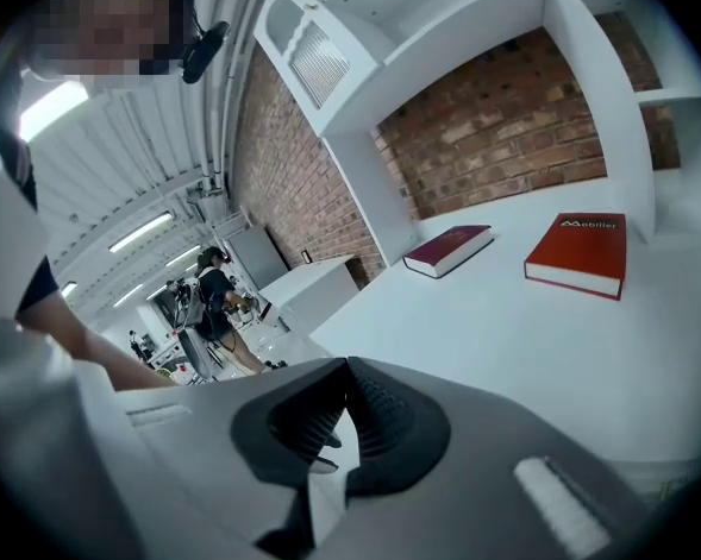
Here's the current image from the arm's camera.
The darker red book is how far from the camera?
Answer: Approximately 0.40 metres
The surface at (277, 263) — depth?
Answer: Approximately 2.28 metres
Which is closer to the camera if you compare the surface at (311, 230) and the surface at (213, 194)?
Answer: The surface at (311, 230)
